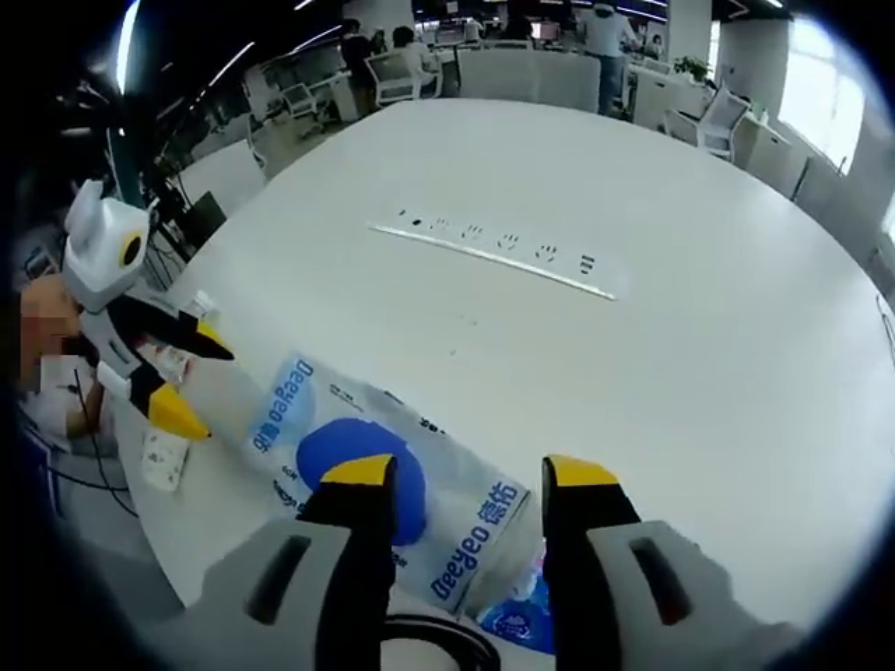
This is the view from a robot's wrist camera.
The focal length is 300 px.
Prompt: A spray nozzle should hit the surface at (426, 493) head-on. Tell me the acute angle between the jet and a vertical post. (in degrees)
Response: 1

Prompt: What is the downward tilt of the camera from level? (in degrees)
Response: 57

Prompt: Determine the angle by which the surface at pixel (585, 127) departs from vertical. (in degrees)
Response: 90

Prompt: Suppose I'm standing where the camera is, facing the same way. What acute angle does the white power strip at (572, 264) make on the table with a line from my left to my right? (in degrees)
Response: 29

